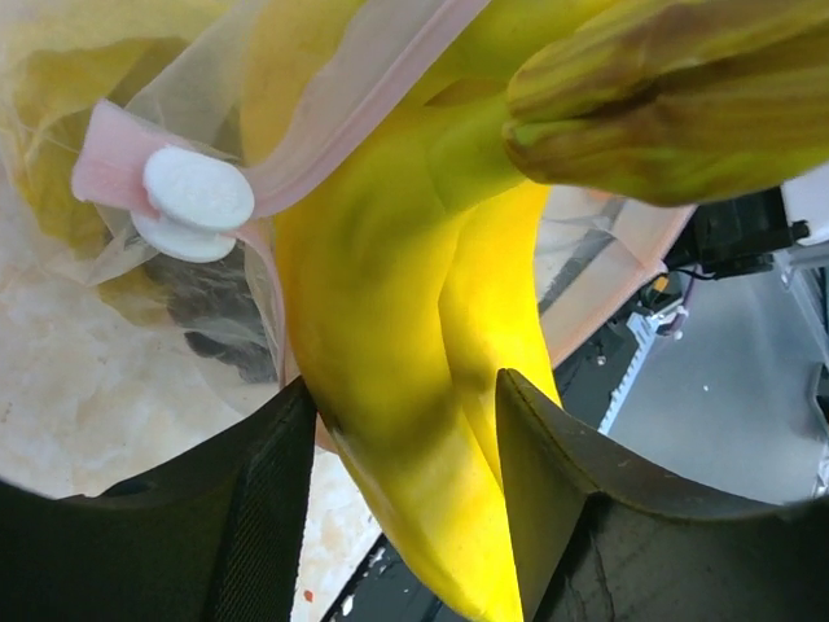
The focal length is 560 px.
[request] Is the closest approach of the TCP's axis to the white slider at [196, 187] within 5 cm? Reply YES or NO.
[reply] NO
